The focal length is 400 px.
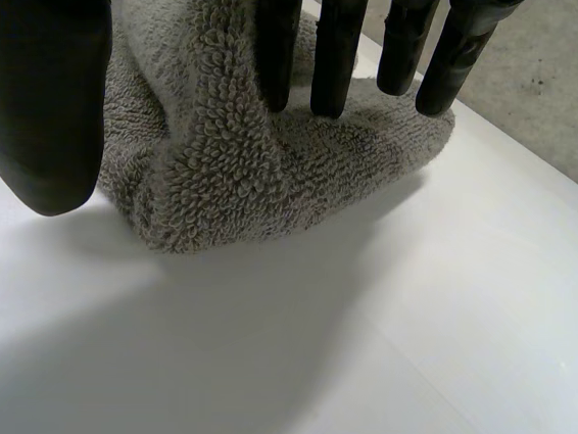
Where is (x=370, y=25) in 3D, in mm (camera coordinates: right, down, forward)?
(136, -323, 670)

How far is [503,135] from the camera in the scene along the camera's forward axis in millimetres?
575

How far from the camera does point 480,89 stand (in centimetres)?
60.0

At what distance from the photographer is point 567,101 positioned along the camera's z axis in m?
0.543

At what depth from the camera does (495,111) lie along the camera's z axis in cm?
59.6

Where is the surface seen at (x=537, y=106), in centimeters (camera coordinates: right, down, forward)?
(34.5, -15.4, 56.4)

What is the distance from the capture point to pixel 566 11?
520 mm

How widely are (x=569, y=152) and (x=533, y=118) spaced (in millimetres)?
65

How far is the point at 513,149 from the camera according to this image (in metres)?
0.532

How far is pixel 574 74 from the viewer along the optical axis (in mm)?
531

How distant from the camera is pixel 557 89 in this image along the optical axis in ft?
1.793

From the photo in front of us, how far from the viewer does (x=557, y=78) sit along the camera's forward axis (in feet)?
1.783

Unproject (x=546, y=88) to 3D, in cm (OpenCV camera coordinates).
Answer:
(35.1, -17.6, 55.2)
